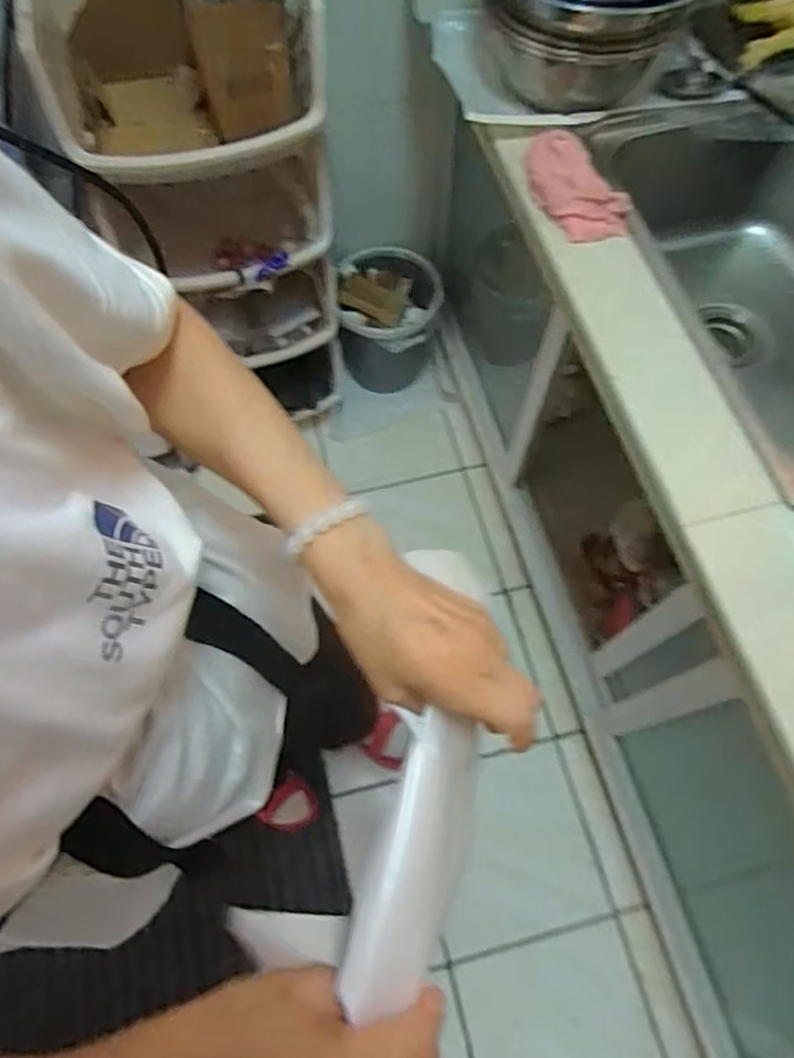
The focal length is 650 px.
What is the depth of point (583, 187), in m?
0.771
